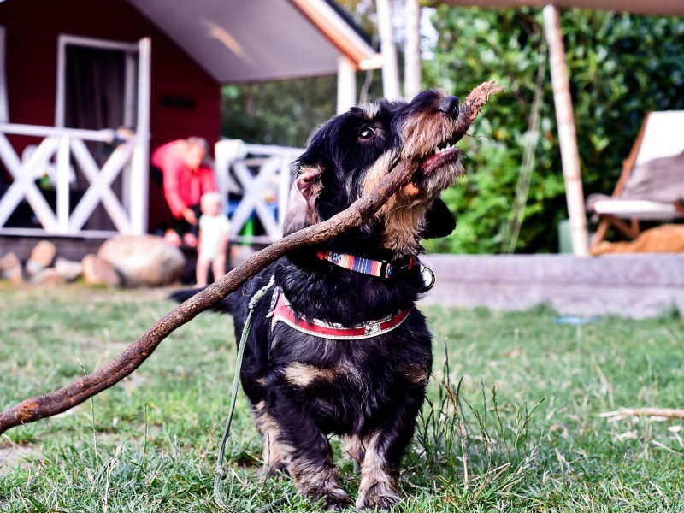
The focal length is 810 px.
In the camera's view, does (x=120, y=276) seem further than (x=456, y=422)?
Yes

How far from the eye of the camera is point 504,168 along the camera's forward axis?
10.8m

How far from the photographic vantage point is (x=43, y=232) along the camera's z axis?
38.9ft

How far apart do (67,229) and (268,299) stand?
31.4ft

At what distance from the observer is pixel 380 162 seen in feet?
9.63

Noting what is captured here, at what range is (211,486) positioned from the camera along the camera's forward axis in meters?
2.85

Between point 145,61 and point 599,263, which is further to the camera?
point 145,61

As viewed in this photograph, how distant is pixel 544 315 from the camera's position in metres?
8.36

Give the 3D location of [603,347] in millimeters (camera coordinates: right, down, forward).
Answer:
(1987, 693, 6191)

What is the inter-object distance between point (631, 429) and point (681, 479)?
37.2 inches

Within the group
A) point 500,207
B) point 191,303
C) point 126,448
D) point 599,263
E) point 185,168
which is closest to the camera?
point 191,303

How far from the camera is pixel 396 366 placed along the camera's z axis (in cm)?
284

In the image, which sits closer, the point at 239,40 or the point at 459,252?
the point at 459,252

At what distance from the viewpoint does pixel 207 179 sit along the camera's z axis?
12.8 m

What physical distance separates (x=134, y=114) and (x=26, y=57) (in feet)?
6.75

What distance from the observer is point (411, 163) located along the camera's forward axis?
2.70m

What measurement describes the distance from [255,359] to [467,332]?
13.4 feet

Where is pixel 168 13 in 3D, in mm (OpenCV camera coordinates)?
(-3005, -4221, 14125)

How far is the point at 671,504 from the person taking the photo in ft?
8.77

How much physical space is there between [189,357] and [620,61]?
755 centimetres

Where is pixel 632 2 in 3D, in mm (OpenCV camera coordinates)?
(2577, -2258, 7227)

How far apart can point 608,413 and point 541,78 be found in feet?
23.7

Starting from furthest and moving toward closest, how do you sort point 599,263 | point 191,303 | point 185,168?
point 185,168 > point 599,263 > point 191,303
